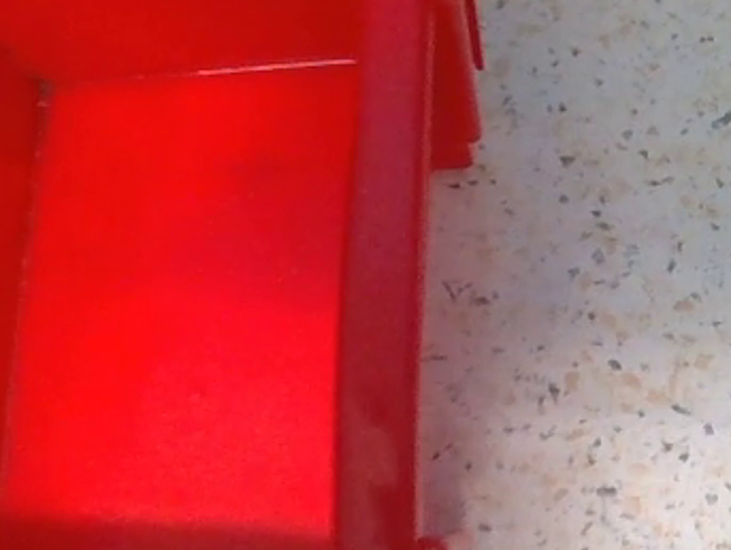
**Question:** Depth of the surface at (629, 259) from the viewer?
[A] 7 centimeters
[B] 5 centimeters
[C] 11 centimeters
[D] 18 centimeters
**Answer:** [D] 18 centimeters

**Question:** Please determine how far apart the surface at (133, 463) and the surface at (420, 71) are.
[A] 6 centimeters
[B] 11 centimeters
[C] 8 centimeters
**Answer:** [B] 11 centimeters

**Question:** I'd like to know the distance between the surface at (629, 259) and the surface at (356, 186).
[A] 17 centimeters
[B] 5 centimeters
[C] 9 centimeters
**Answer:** [C] 9 centimeters

